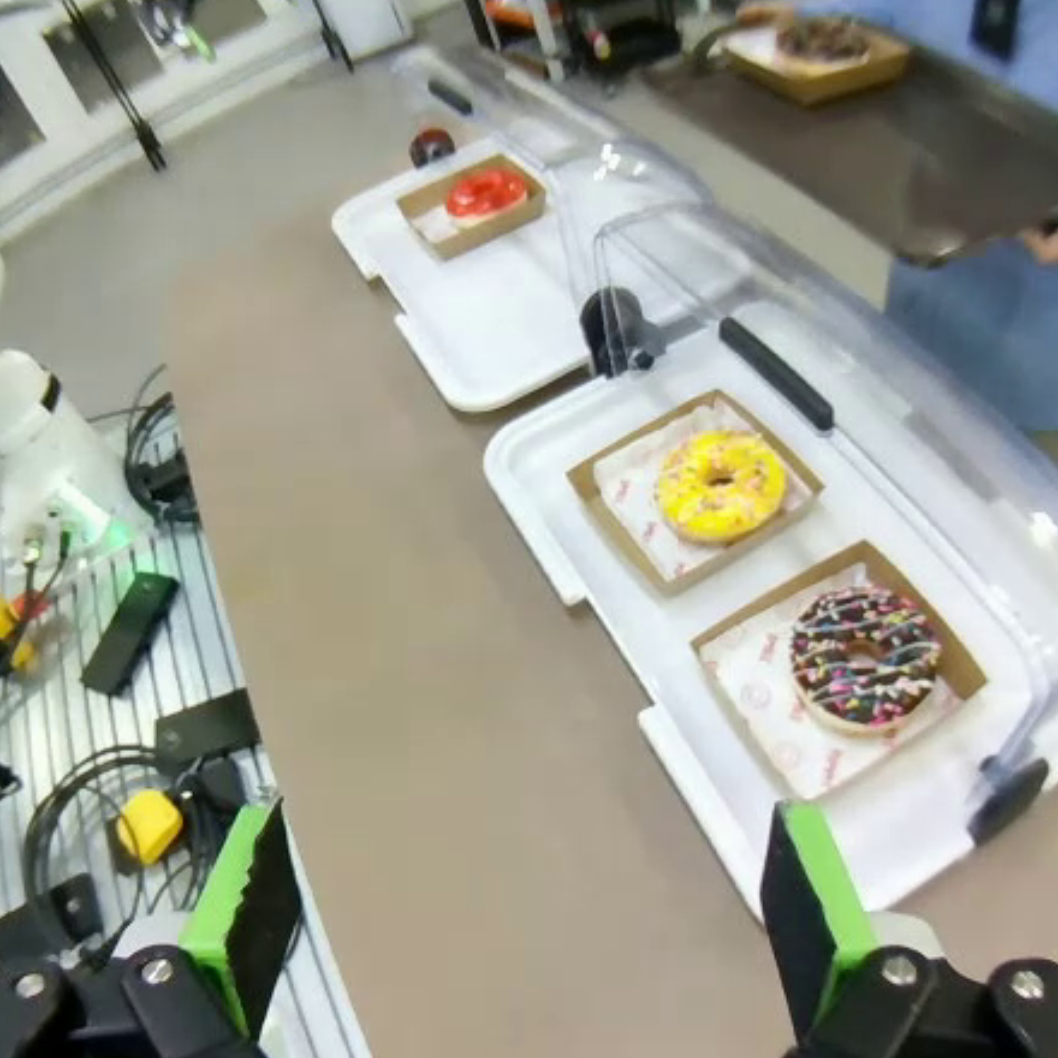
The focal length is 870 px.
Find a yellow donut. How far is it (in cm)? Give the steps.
Location: (722, 479)
Opposite edges: (662, 514), (779, 456)
Span in the image = √((779 - 662)² + (514 - 456)²) = 131 px
True span ≈ 9.4 cm
Distance = focal length · true span / span in the image = 870 · 9.4 / 131 = 62.4 cm
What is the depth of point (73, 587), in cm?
99.4
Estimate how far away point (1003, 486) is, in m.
0.376
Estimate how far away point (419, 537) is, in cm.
69.0
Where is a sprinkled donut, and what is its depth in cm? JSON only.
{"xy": [862, 643], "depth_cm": 49.7}
